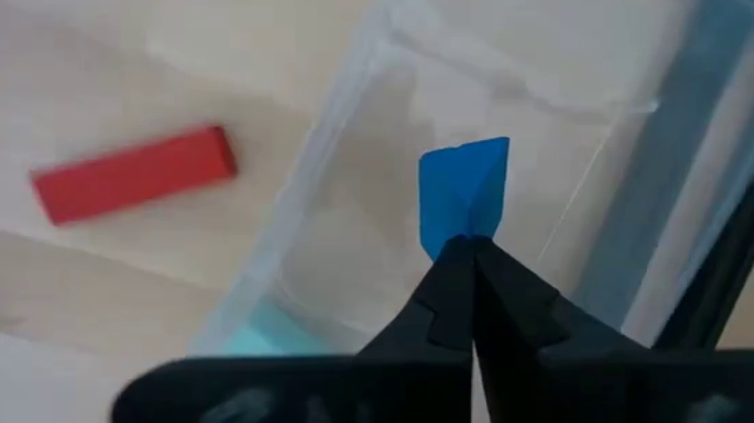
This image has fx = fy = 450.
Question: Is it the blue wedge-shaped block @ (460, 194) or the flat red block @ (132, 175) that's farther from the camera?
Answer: I'd go with the flat red block.

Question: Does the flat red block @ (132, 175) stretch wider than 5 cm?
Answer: No.

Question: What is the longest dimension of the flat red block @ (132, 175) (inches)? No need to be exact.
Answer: 3 in, roughly.

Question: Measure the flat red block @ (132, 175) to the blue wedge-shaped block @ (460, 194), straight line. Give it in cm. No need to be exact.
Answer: I'd say 15 cm.

